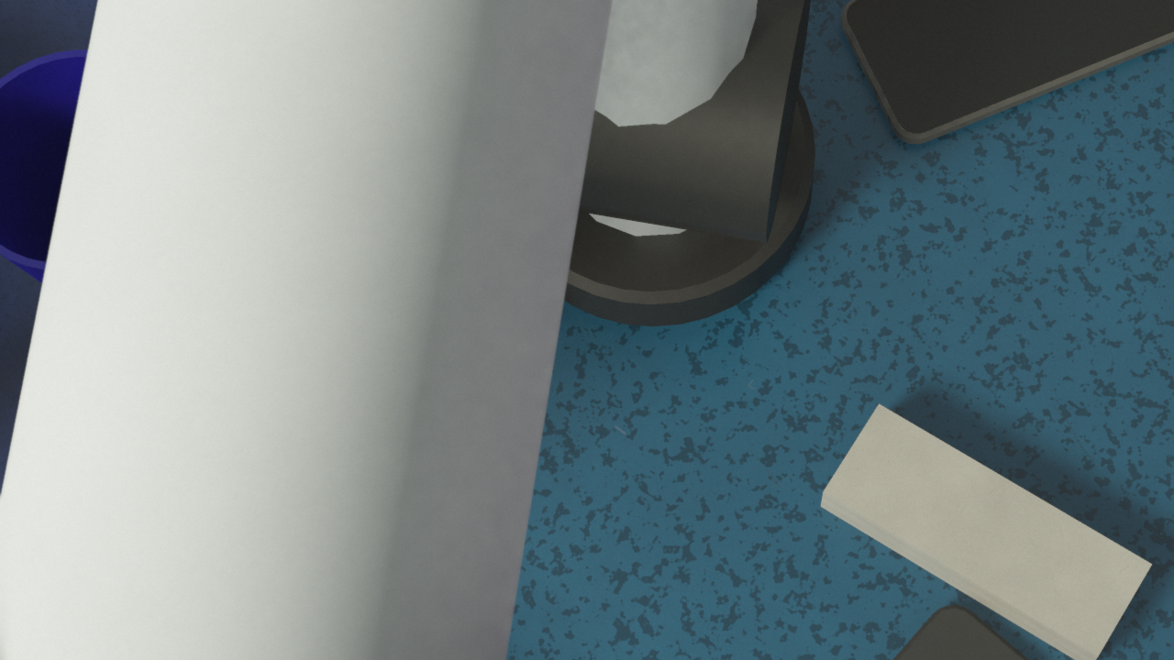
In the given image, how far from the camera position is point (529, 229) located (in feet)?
1.058

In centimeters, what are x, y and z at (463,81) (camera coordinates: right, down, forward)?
(-1.7, -3.5, 31.3)

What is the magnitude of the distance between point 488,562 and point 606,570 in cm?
57.8

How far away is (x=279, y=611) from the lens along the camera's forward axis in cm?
29.8

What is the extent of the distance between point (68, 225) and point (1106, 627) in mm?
609

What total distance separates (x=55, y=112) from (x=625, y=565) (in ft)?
0.945

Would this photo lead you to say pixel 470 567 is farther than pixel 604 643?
No

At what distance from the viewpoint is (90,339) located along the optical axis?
310mm

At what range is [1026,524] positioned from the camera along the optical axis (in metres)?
0.867

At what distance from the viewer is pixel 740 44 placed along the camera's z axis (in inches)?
31.46

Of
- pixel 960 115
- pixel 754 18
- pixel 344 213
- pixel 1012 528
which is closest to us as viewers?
pixel 344 213

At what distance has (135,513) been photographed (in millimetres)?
300

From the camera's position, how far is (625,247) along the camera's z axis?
90.0 centimetres

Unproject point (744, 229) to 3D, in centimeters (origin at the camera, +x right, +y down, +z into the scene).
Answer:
(5.9, -3.8, 84.0)

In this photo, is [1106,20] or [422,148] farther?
[1106,20]

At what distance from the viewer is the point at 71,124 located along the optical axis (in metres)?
0.896
